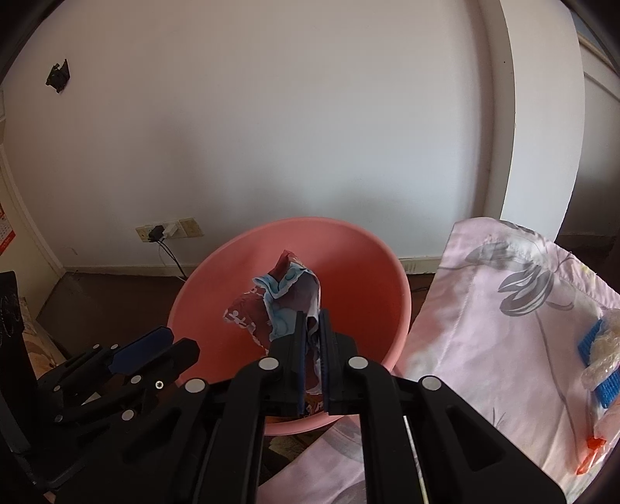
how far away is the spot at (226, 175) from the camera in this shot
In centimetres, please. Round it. It's about 68 centimetres away.
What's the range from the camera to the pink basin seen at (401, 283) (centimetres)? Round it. Roughly 17 centimetres from the viewpoint.
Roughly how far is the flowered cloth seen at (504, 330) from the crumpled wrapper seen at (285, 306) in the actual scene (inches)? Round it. Straight line: 7 inches.
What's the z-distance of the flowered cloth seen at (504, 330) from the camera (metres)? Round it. Maybe 0.15 metres.
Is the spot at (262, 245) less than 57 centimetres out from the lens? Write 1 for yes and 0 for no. 1
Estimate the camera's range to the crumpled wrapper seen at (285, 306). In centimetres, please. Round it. It's 14 centimetres away.
